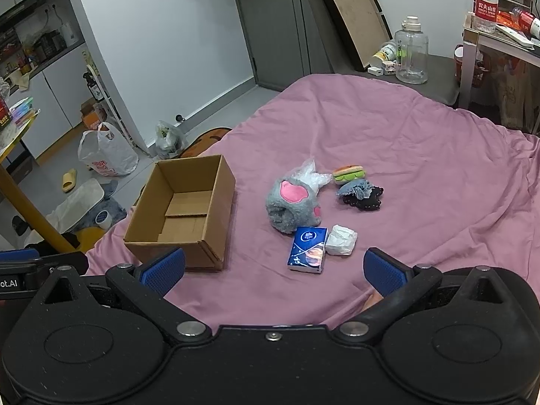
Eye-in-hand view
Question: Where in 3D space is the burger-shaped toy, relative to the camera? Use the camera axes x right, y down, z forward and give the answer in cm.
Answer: 13.2, -1.8, 48.0

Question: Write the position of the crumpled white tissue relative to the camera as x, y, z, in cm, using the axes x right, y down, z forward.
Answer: 10.0, 8.4, 39.6

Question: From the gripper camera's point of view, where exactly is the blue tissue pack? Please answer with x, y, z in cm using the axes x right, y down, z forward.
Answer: 5.2, 9.9, 40.6

